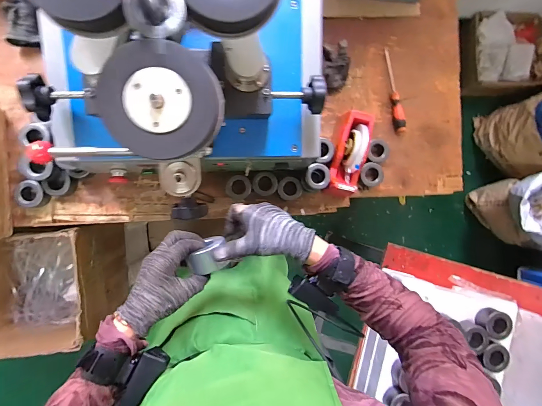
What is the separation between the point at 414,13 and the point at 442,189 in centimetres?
47.7

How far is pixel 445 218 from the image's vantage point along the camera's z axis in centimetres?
146.6

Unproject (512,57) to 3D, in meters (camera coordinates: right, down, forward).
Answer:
(1.035, -0.623, 1.321)

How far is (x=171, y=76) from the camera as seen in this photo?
1.148 feet

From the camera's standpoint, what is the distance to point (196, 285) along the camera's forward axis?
0.422 m

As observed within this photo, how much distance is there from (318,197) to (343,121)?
0.642 ft

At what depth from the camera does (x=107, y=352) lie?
358mm

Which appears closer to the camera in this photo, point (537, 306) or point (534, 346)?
point (534, 346)

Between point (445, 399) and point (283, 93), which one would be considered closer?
point (445, 399)

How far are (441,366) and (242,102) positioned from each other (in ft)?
1.492

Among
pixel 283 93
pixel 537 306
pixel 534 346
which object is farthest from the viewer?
pixel 537 306

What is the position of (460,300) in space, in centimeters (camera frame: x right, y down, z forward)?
(43.5, 22.4, 70.7)

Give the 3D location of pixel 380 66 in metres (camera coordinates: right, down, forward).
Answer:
(0.288, -0.360, 0.808)

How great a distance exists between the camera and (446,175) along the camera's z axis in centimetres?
82.6

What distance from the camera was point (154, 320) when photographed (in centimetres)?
39.2

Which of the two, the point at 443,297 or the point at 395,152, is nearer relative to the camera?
the point at 443,297

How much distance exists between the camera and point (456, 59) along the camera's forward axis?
2.685 feet

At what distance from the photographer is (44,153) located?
440 millimetres

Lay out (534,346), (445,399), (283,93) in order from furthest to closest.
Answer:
(534,346) > (283,93) > (445,399)

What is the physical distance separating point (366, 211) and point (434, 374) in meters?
1.176

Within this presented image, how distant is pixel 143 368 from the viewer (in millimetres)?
375

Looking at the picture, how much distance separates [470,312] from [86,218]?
0.934 metres

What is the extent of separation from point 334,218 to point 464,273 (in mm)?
683
